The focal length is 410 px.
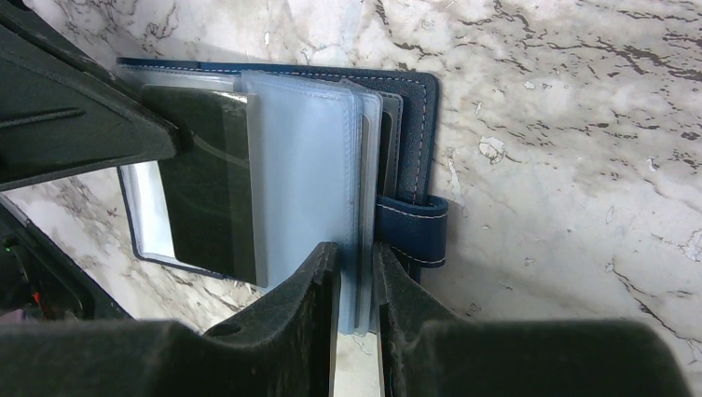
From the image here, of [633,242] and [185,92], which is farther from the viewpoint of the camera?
[185,92]

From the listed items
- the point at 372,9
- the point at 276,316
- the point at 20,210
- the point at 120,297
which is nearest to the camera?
the point at 276,316

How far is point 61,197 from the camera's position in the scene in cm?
31.4

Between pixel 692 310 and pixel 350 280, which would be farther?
pixel 350 280

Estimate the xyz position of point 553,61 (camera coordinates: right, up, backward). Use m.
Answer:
(0.056, 0.038, -0.108)

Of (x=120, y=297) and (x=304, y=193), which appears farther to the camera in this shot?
(x=120, y=297)

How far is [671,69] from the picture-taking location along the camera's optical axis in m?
0.094

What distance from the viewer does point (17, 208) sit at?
0.377m

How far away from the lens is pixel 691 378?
0.108 m

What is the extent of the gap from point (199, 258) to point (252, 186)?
0.054 metres

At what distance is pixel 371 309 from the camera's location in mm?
158

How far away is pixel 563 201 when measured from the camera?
0.116 m

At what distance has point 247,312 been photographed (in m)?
0.085

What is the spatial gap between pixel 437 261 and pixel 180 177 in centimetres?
11.8

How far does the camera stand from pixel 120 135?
0.165 metres

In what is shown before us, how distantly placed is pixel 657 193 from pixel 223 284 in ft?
0.653

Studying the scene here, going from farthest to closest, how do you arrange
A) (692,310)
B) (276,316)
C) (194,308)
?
1. (194,308)
2. (692,310)
3. (276,316)

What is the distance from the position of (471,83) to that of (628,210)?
57 mm

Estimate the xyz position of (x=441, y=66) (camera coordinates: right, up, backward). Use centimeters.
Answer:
(2.9, 4.2, -12.6)

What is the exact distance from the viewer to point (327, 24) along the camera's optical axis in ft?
0.479

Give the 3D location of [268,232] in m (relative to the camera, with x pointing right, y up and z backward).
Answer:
(-0.034, -0.014, -0.172)

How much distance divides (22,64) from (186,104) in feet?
0.177

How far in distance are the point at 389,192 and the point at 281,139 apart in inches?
1.77
